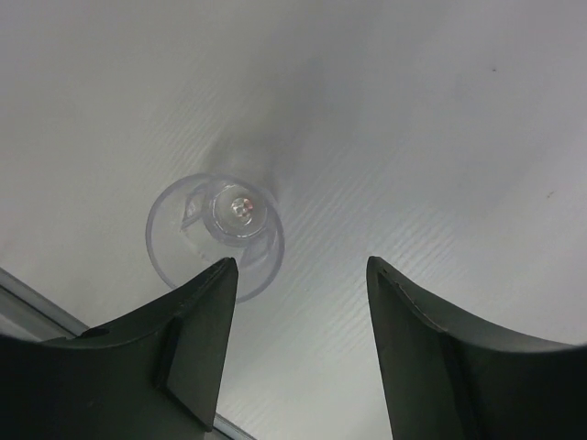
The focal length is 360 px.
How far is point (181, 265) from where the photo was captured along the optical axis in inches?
9.55

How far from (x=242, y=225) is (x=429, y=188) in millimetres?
121

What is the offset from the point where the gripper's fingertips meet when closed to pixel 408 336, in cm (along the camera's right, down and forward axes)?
(2.7, 1.0, -6.0)

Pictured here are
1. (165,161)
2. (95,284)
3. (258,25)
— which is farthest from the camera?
(95,284)

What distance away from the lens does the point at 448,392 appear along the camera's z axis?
0.213 feet

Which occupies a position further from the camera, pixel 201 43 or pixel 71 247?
pixel 71 247

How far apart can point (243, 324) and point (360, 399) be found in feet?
0.344

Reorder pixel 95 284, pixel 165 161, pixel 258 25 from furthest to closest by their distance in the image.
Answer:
pixel 95 284
pixel 165 161
pixel 258 25

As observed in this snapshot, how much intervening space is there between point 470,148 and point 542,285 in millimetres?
106

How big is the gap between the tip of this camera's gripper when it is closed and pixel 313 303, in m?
0.104

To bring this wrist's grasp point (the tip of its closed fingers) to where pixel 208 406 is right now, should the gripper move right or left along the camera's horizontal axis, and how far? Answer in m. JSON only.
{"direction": "left", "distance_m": 0.028}

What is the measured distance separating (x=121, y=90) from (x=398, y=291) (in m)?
0.202

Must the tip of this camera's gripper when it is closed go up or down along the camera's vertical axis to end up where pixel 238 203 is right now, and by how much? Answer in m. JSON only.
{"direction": "up", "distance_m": 0.030}

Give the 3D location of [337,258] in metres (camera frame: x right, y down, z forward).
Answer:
(0.026, 0.025, 0.236)

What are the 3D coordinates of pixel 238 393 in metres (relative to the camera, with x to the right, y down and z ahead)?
(-0.045, 0.130, 0.268)

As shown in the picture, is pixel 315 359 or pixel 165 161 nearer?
pixel 165 161

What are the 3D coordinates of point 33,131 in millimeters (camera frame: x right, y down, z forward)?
(-167, -56, 223)

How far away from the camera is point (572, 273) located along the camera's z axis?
0.232 meters

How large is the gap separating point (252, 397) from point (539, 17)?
305mm

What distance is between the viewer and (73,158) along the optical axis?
0.226 meters

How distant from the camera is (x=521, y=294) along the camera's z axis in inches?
9.36

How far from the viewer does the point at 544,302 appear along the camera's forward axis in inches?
9.39

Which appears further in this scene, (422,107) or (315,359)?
(315,359)

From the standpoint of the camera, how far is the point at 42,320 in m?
0.255

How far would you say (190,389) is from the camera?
89mm

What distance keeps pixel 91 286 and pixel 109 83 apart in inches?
5.40

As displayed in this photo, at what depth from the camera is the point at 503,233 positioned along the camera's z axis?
0.746 ft
